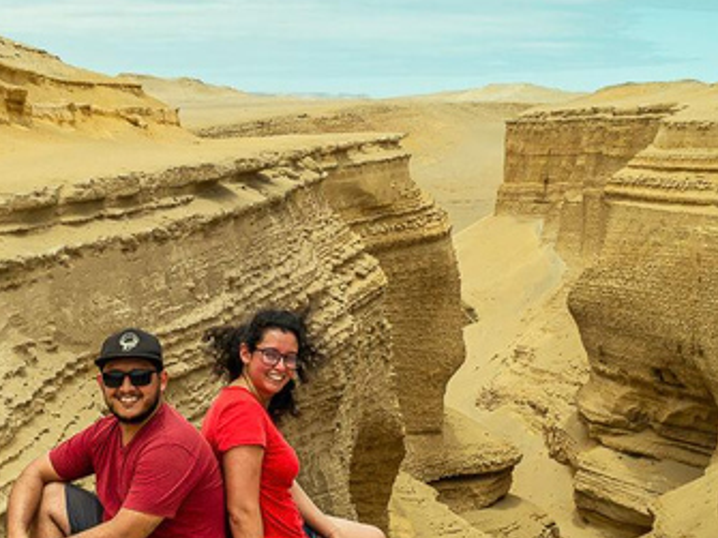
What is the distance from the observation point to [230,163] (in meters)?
8.36

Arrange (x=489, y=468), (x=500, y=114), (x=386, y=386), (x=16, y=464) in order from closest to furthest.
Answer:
1. (x=16, y=464)
2. (x=386, y=386)
3. (x=489, y=468)
4. (x=500, y=114)

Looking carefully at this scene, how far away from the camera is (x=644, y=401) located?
15.4 m

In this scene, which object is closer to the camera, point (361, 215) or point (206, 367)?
point (206, 367)

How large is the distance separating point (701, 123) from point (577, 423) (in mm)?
4859

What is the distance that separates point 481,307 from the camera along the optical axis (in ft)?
77.7

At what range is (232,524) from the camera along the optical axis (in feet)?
10.9

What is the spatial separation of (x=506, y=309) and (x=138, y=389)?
66.8 feet

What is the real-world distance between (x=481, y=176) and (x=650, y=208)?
3381cm

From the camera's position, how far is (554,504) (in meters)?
15.9

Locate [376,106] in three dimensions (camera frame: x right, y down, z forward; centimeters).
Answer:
(78, -860, 5530)

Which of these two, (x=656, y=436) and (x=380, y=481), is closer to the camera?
(x=380, y=481)

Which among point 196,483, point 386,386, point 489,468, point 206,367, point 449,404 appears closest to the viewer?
point 196,483

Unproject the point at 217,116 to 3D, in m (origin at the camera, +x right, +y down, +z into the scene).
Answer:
(-6.53, -6.97, 46.91)

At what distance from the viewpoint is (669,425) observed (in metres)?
15.2

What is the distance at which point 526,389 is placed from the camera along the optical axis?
18.8 meters

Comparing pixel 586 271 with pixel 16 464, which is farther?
pixel 586 271

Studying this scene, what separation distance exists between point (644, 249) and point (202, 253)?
28.1 ft

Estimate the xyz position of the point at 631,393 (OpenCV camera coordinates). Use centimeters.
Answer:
(387, 181, 1540)

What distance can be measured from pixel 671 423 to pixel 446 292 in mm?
4181

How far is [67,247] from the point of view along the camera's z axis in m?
5.80

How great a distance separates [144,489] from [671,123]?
13326 millimetres

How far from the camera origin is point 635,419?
1544cm
